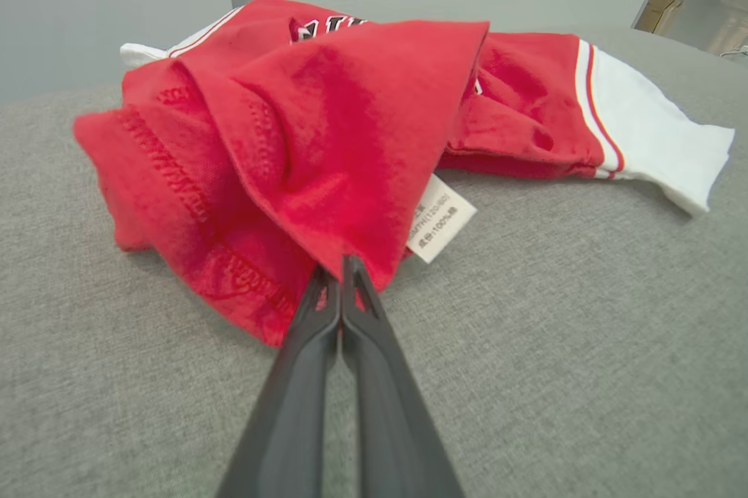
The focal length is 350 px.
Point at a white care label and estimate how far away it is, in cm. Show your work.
Pixel: (445, 211)
Edges: (409, 247), (455, 191)
Apparent size = √((455 - 409)² + (247 - 191)²) = 72 px
Physical size ≈ 2.6 cm
Distance = focal length · physical size / apparent size = 350 · 2.6 / 72 = 12.6 cm
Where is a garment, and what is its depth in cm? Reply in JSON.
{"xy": [273, 145], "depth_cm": 10.2}
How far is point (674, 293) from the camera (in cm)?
14.3
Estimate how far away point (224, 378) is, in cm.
11.3
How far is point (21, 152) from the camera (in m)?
0.193
